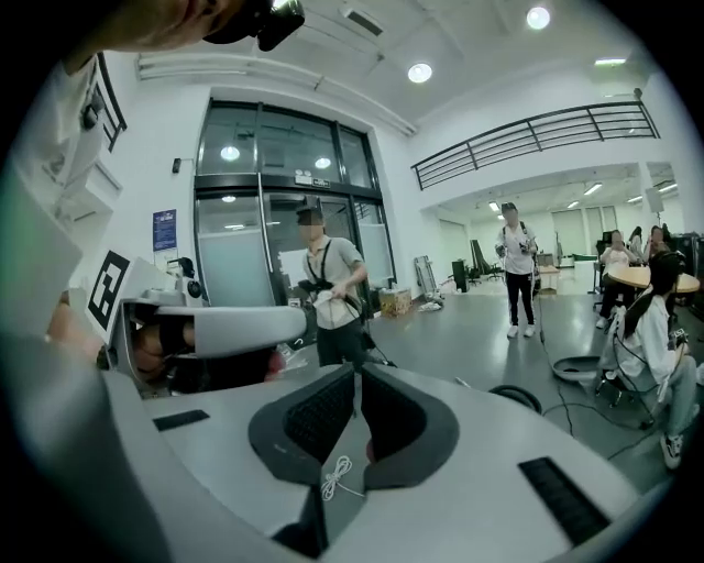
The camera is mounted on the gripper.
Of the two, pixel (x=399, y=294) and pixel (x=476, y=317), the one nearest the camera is pixel (x=476, y=317).
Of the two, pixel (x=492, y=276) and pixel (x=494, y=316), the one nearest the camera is pixel (x=494, y=316).
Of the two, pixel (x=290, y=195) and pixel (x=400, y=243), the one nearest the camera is pixel (x=290, y=195).
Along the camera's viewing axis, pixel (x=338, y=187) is 2.88m out.
